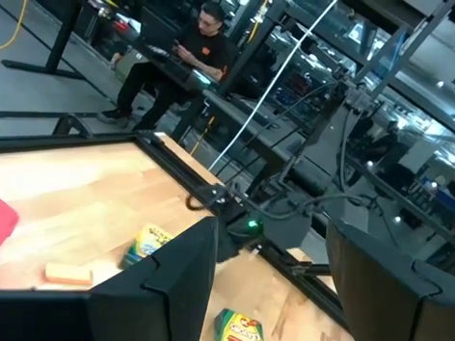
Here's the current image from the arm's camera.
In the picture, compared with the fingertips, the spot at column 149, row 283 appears lower.
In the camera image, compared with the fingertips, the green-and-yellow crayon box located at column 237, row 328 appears lower.
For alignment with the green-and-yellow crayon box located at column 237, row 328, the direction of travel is left.
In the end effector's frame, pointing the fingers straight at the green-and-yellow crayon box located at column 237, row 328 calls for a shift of 0.018 m to the left and 0.320 m down.
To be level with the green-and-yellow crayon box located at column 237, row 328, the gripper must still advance 0.265 m.
